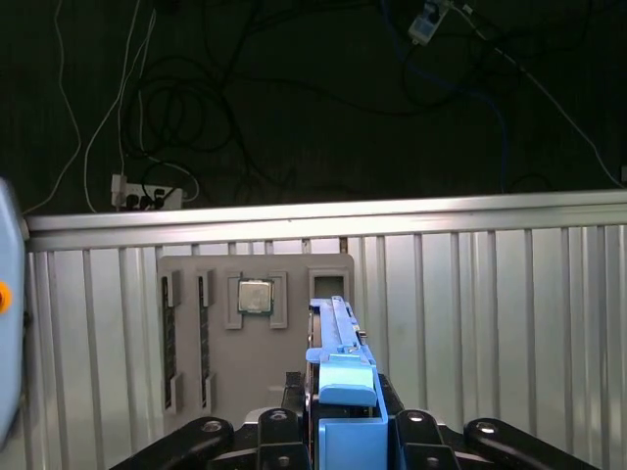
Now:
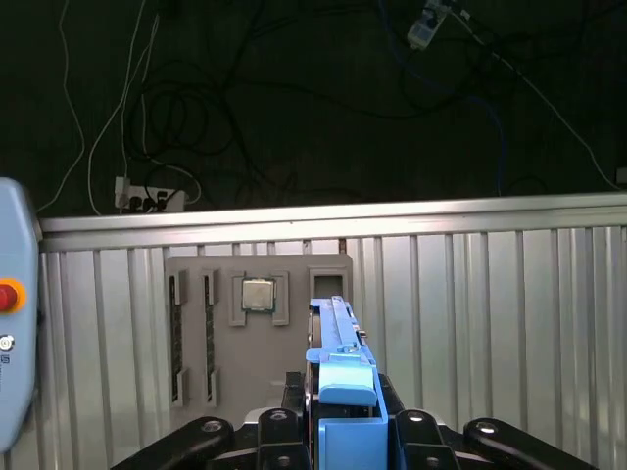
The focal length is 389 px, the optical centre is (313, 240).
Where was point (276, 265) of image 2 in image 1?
[274, 265]
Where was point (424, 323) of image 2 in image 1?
[429, 325]
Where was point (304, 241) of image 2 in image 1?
[303, 240]
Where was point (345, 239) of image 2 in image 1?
[346, 238]
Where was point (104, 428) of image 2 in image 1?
[95, 435]
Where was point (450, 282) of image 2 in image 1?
[455, 282]
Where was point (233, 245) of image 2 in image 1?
[229, 244]
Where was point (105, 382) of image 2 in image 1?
[96, 387]
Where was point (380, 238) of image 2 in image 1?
[383, 237]
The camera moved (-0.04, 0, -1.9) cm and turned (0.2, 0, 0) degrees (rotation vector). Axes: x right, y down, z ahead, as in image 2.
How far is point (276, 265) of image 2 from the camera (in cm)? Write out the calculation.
Match in image 1: (274, 265)
Lens distortion: small
With the camera's turn undone = (274, 265) rotated by (-0.2, 0, 0) degrees = (274, 266)
Disparity in x = 274 - 276 = -2 px, too small to triangulate
Estimated depth: about 42.6 cm
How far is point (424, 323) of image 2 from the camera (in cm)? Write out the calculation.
Match in image 1: (429, 325)
Lens distortion: small
With the camera's turn undone = (429, 325) rotated by (-0.2, 0, 0) degrees = (429, 326)
Disparity in x = 429 - 424 = 5 px, too small to triangulate
Estimated depth: about 44.0 cm
